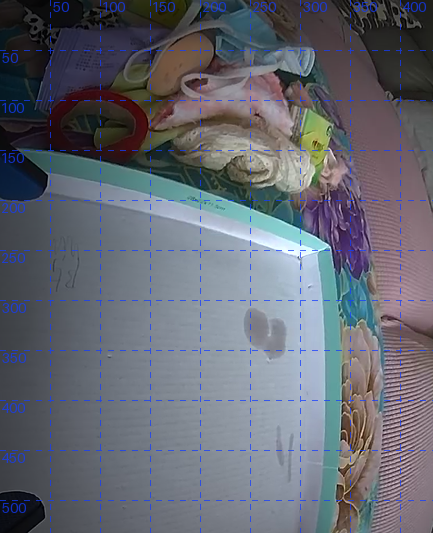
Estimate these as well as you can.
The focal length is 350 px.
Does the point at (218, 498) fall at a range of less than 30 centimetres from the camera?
yes
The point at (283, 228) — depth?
23.9 centimetres
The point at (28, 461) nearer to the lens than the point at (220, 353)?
yes
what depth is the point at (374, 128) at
57.3 centimetres
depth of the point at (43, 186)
9.8 centimetres
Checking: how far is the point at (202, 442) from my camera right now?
18.1 centimetres
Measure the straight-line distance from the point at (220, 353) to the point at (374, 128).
56.9 centimetres
